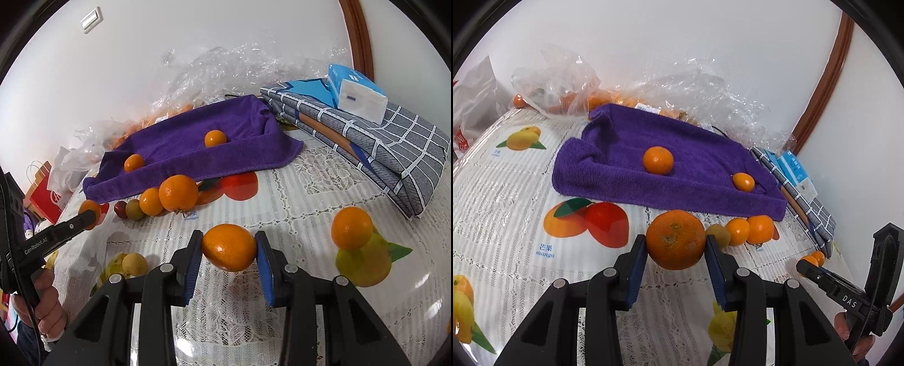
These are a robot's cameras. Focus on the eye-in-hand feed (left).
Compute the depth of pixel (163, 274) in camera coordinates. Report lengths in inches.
2.7 in

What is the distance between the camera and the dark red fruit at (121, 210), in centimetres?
20.4 cm

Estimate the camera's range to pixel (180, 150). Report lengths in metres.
0.291 m

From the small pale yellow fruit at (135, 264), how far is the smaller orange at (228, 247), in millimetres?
102 mm

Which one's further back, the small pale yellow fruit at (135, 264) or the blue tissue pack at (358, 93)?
the blue tissue pack

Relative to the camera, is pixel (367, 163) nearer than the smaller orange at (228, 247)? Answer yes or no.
no

